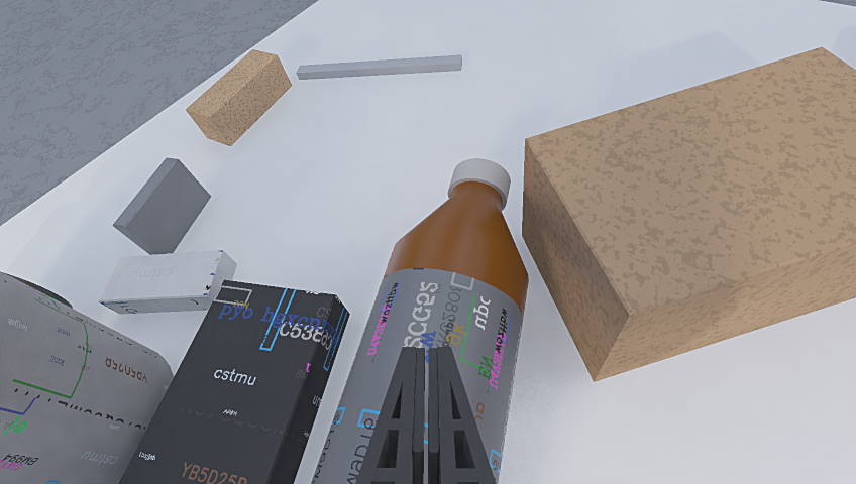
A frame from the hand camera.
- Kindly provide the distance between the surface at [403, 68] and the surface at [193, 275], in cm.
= 21.1
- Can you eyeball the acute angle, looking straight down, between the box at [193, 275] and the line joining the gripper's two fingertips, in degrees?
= 1
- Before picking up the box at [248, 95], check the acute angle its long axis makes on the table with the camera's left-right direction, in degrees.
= 61
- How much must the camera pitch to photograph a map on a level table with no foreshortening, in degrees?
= 35
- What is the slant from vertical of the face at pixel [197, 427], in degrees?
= 90
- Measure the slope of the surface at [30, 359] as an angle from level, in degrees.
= 90
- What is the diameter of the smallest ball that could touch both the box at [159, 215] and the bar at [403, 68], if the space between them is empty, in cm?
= 12.6
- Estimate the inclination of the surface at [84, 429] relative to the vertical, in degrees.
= 0
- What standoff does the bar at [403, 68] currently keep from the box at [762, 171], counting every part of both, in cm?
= 15.7
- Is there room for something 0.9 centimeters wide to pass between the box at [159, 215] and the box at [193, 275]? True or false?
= False.
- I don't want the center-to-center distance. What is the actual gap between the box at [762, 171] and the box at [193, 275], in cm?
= 16.7
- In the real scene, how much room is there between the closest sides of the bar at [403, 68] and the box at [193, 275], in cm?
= 17.5
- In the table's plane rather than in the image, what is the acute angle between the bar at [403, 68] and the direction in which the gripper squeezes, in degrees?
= 7
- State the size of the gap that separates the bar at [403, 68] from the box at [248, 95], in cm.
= 0.8
